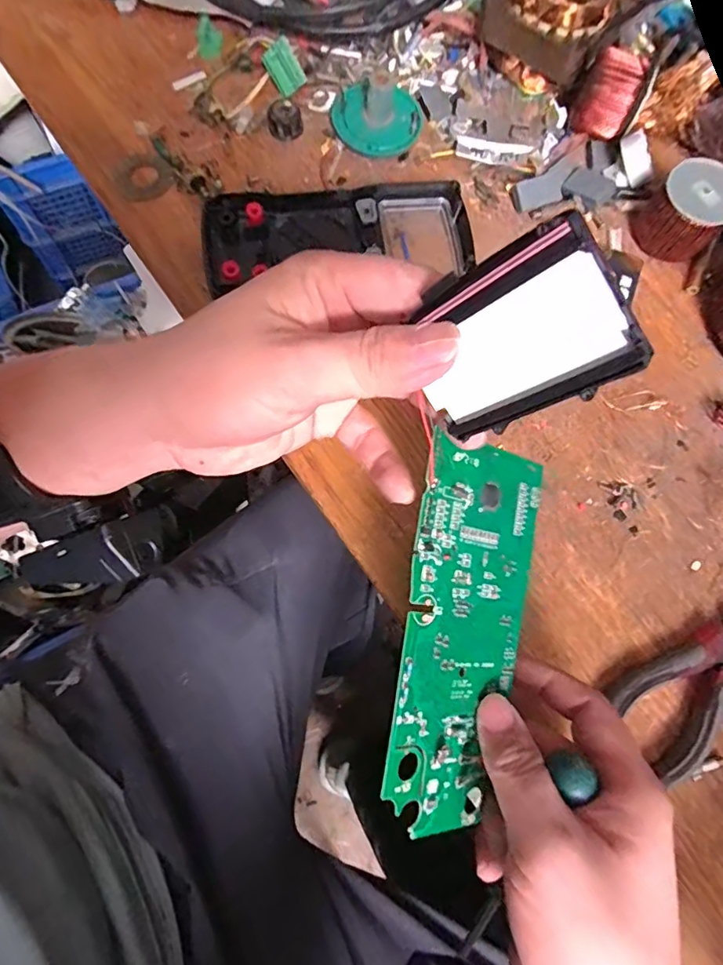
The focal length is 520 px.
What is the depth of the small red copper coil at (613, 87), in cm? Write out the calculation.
Endpoints: (629, 51), (589, 137)
True size ≈ 7.1 cm
Size in pixels = √((629 − 589)² + (137 − 51)²) = 95 px
Distance = focal length × true size / size in pixels = 520 × 7.1 / 95 = 38.9 cm
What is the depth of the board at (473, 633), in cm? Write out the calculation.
Endpoints: (486, 445), (428, 837)
True size ≈ 17.3 cm
Size in pixels = √((486 − 428)² + (837 − 445)²) = 396 px
Distance = focal length × true size / size in pixels = 520 × 17.3 / 396 = 22.7 cm
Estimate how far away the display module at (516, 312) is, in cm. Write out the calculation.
Endpoints: (424, 392), (622, 291)
True size ≈ 6.9 cm
Size in pixels = √((622 − 424)² + (392 − 291)²) = 222 px
Distance = focal length × true size / size in pixels = 520 × 6.9 / 222 = 16.2 cm
